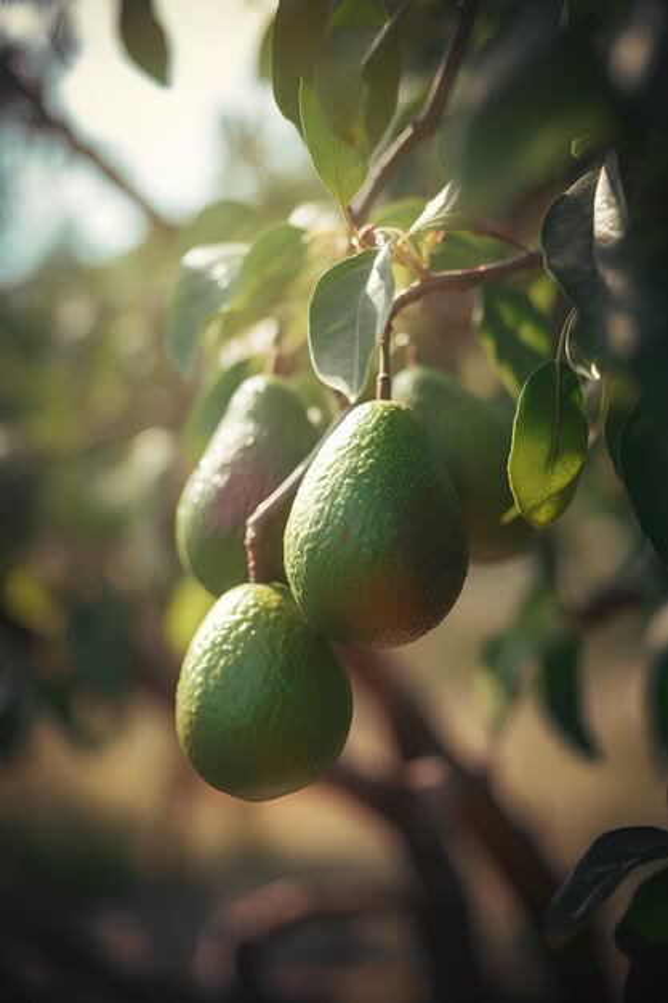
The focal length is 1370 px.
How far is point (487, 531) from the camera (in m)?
0.66
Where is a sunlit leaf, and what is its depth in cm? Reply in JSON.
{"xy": [548, 443], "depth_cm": 59.3}
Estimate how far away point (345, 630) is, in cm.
57.1
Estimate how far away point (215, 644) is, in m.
0.61
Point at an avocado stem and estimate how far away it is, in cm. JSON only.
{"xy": [279, 505], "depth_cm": 61.7}
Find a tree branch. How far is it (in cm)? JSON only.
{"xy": [466, 277], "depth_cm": 61.1}
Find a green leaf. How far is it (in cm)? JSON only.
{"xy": [577, 269], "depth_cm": 51.2}
